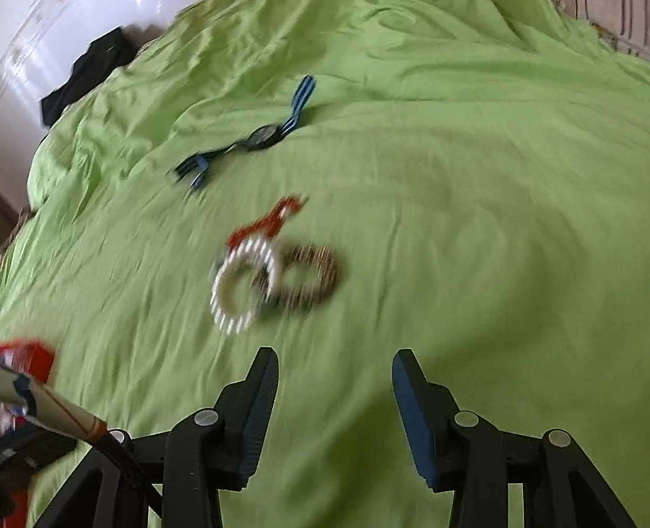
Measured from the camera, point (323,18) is 0.337 m away.
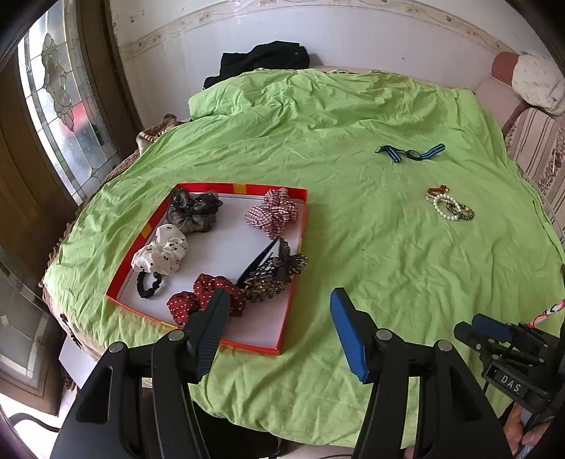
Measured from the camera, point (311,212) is 0.362 m away.
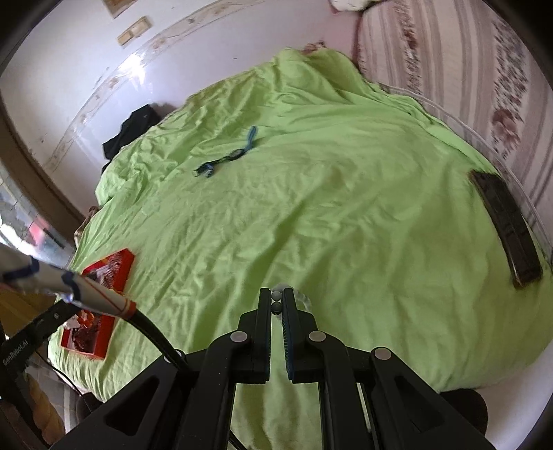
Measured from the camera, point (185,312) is 0.265 m away.
